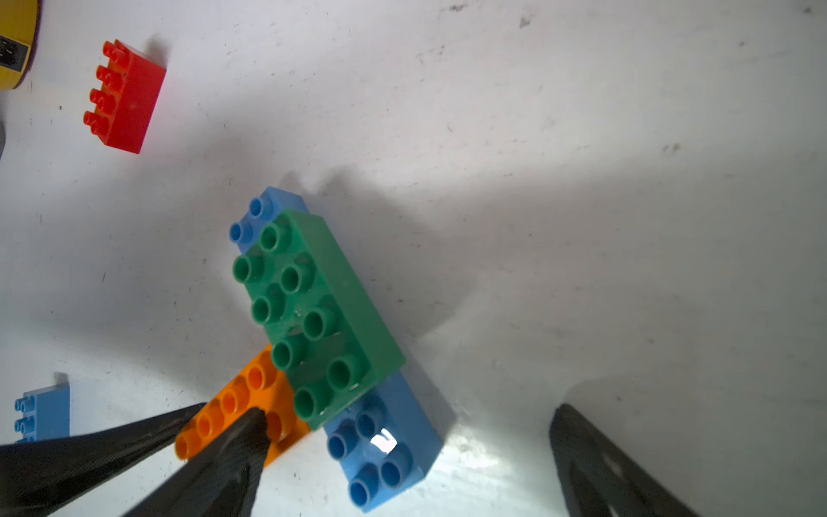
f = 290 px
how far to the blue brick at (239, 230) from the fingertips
Approx. 10.5 cm.
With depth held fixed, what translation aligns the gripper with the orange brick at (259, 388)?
Left by 5.2 cm, up by 0.6 cm.
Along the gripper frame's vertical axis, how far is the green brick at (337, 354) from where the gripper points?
Up by 2.2 cm.
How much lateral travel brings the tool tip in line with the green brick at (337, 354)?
Left by 2.4 cm.
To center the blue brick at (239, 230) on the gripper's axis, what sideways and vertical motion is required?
Left by 7.8 cm, up by 3.9 cm.
